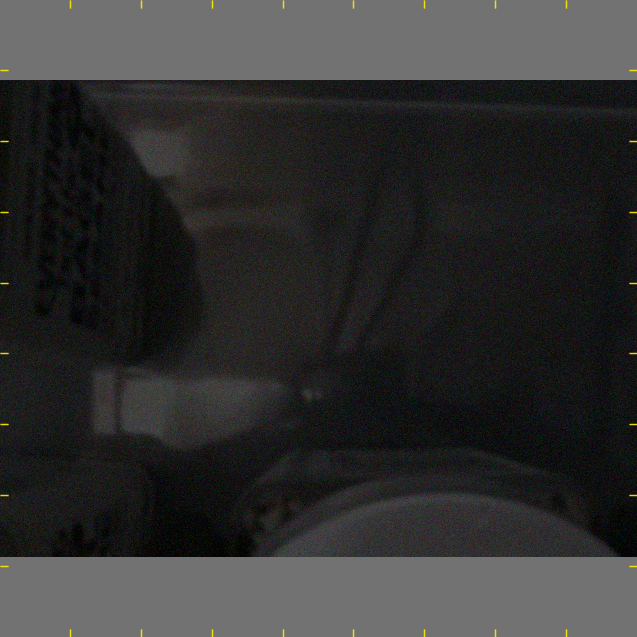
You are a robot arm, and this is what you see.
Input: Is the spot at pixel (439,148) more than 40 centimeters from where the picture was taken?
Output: no
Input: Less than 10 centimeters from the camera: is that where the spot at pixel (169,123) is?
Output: no
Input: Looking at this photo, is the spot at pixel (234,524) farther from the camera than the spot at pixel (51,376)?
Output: no
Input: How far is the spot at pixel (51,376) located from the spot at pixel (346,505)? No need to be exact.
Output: About 12 centimeters.
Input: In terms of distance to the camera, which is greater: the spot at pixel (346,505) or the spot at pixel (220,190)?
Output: The spot at pixel (220,190).
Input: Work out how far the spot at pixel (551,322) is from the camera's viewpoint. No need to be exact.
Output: About 18 centimeters from the camera.
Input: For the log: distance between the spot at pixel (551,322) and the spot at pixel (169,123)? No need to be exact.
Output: Around 9 centimeters.
